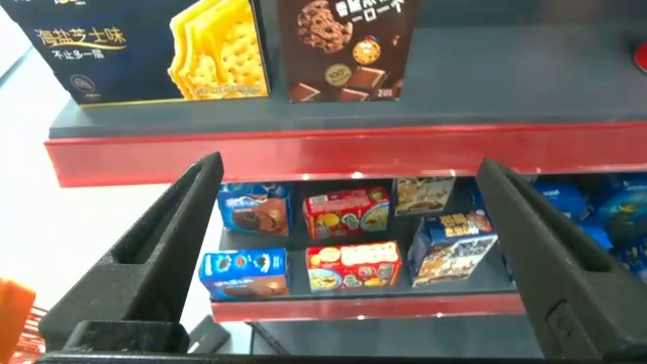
Input: Give me the depth of the cracker box at (x=162, y=51). (Unit: cm)
Output: 24.0 cm
Input: Pixel (x=27, y=297) or pixel (x=89, y=180): which one is farther away from the camera?
Output: Pixel (x=27, y=297)
Input: camera to pixel (x=66, y=83) distance pls
(Unit: cm)
Output: 25.8 cm
Input: Along the viewing direction, how far away is pixel (x=234, y=70) in cm?
Output: 25.6 cm
Input: What is the distance between the camera and pixel (x=506, y=114) in cm?
Output: 25.6 cm
Input: Estimate the distance between the camera and pixel (x=533, y=19). (Unit: cm)
Output: 34.9 cm
Input: what is distance of pixel (x=148, y=176) to the camera
(Unit: cm)
Output: 27.5 cm
